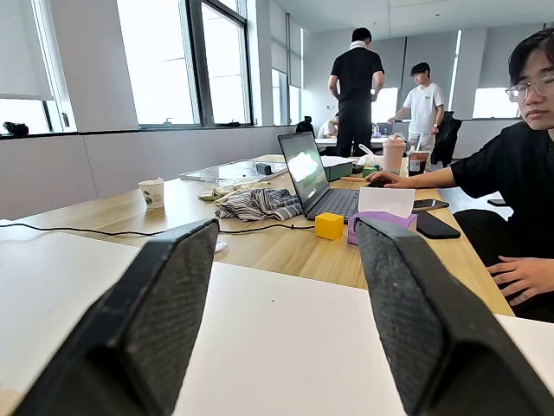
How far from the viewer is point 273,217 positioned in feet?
2.521

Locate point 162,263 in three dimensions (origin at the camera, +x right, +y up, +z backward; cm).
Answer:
(-2.9, -1.2, -6.4)

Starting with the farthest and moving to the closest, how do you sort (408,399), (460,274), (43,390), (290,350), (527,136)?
1. (527,136)
2. (460,274)
3. (290,350)
4. (408,399)
5. (43,390)

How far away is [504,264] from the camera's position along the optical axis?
54.7 centimetres

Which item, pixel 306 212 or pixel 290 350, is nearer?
pixel 290 350

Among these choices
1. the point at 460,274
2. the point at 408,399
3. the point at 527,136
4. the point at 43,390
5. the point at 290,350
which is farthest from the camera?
the point at 527,136

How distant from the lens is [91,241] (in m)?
0.606

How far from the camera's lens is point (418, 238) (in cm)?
7.2

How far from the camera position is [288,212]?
30.15 inches

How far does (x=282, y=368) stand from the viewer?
0.930ft

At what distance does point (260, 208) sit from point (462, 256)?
20.08 inches

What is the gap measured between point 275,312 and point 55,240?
1.912 feet

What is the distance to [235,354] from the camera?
0.992 ft

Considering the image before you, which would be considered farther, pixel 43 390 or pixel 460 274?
pixel 460 274

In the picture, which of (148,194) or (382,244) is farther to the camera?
(148,194)

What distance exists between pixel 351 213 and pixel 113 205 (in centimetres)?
82.0

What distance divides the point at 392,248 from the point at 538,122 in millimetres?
899

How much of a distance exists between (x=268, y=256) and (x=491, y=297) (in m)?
0.387

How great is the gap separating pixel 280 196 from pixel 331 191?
0.273 m

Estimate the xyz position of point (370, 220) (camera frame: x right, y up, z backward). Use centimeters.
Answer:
(3.2, -0.2, -9.6)

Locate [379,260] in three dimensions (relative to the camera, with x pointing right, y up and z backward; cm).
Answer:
(2.9, -1.3, -7.9)

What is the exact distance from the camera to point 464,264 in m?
0.515

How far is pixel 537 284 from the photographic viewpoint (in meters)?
0.505
